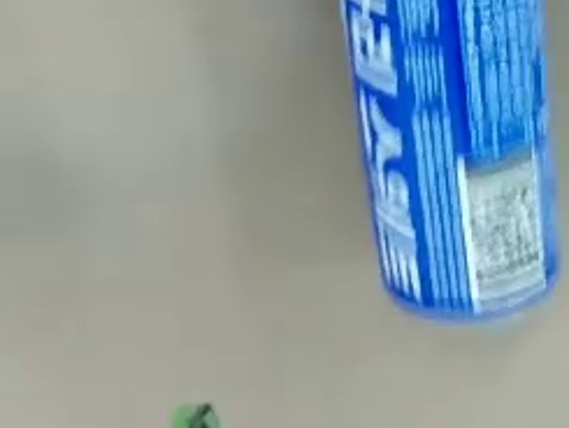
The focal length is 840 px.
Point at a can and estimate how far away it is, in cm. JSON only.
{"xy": [444, 54], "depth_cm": 19.8}
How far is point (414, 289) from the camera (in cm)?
22.6
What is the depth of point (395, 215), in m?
0.220
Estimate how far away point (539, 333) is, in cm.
28.5
